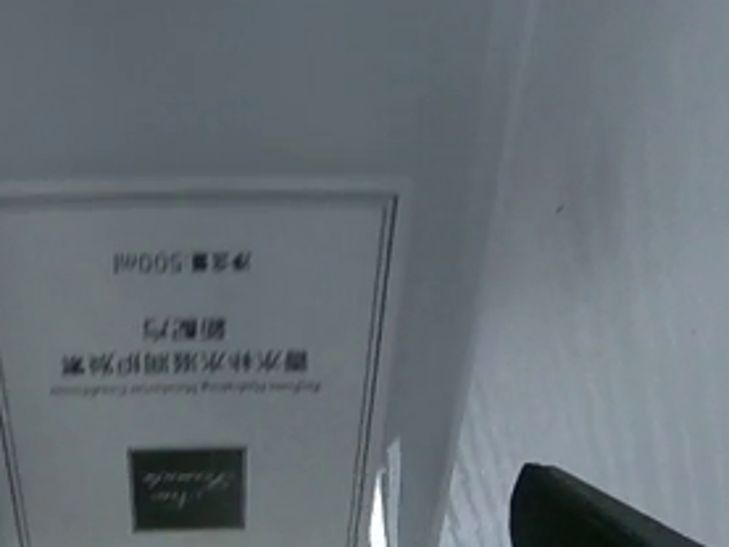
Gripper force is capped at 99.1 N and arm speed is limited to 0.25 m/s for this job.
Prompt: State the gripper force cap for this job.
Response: The gripper force is capped at 99.1 N.

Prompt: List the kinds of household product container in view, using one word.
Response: Bottle

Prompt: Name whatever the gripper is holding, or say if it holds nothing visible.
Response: Nothing visibly held

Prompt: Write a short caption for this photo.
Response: Upside-down view of a labelled container

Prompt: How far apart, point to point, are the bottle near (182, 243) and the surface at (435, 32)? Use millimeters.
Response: 34

